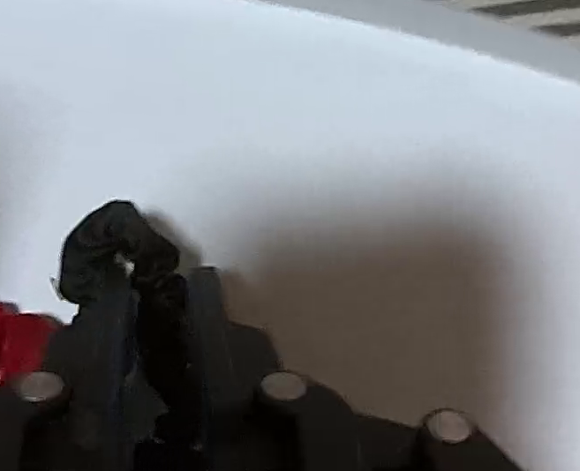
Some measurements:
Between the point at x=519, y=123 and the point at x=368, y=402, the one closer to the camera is the point at x=368, y=402.
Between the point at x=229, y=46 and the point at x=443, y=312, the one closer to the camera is the point at x=443, y=312.
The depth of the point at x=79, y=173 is 5.7 inches.
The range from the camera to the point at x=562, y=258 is 5.4 inches.
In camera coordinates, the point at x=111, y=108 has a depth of 6.0 inches.
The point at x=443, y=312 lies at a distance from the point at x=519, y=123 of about 2.4 inches.
